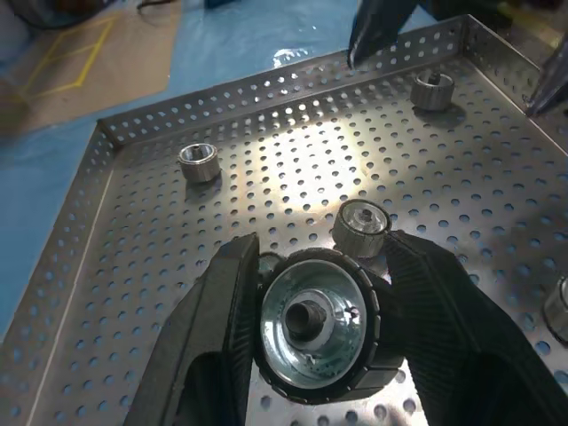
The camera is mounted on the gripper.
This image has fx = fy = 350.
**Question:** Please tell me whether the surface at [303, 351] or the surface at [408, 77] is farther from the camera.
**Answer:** surface at [408, 77]

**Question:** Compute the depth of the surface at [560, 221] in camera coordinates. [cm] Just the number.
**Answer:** 21.6

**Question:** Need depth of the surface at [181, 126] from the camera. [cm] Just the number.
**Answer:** 38.3

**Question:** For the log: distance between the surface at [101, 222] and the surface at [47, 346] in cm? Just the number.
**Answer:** 11.8

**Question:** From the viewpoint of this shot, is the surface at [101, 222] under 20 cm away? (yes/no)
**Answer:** No.

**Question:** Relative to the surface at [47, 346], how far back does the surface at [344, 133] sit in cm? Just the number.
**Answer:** 8.3

